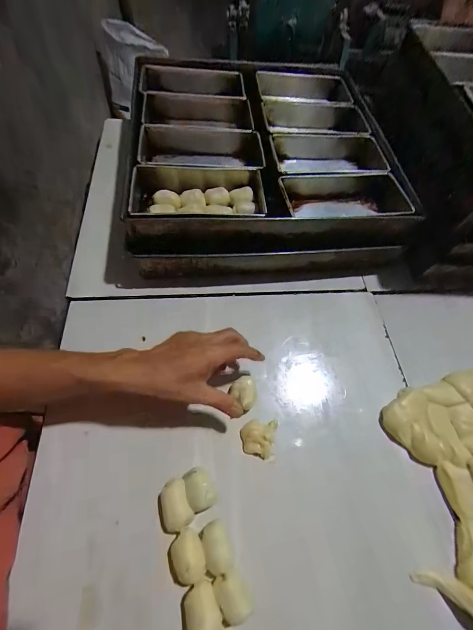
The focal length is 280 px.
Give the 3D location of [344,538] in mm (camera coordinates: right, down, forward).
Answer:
(138, 286, 363)

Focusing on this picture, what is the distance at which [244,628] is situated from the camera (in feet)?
0.956

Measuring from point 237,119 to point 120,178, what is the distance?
0.985 ft

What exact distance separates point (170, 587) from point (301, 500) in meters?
0.189

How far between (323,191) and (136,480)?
552 mm

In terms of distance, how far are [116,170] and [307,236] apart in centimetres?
52.2

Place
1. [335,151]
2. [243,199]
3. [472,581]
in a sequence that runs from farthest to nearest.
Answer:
1. [335,151]
2. [243,199]
3. [472,581]

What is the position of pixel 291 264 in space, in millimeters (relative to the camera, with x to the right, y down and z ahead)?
(91, -84, 472)

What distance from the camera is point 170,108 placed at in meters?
0.564

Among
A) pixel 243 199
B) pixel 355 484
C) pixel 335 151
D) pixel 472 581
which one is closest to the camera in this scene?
pixel 472 581

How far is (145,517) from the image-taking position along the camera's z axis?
1.220ft

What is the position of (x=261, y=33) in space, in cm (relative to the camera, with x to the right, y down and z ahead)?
(4.8, -52.7, 53.3)

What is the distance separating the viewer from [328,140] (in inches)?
21.07

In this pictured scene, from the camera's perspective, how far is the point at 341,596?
325 millimetres

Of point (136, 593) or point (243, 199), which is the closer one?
point (136, 593)

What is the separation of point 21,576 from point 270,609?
27.6 centimetres

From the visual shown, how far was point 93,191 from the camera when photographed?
2.377ft

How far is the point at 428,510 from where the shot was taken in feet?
1.153

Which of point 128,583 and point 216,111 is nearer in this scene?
point 128,583

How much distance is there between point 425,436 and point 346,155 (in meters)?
0.514

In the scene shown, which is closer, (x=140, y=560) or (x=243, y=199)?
(x=140, y=560)

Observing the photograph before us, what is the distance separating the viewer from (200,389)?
316mm

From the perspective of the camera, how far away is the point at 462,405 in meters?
0.393
